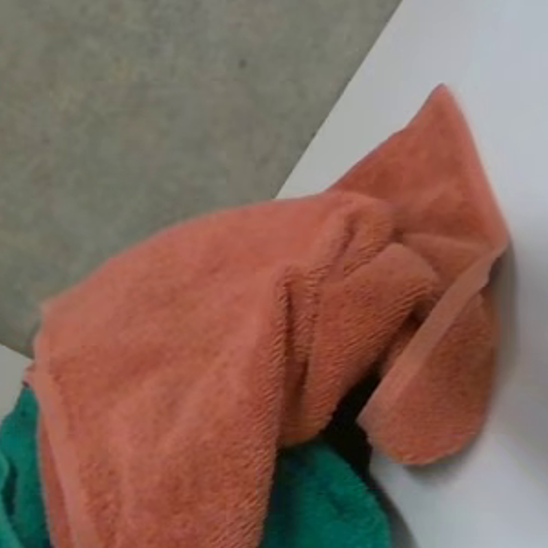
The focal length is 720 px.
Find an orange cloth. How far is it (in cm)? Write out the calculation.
Position in the image: (227, 374)
Edge pixels: (45, 500), (491, 268)
Apparent span = sqrt((491 - 45)^2 + (500 - 268)^2) = 503 px
Physical span ≈ 22.0 cm
Depth = focal length * physical span / apparent span = 720 * 22.0 / 503 = 31.5 cm
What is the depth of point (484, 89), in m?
0.447
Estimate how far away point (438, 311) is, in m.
0.290
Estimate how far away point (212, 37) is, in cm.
68.4
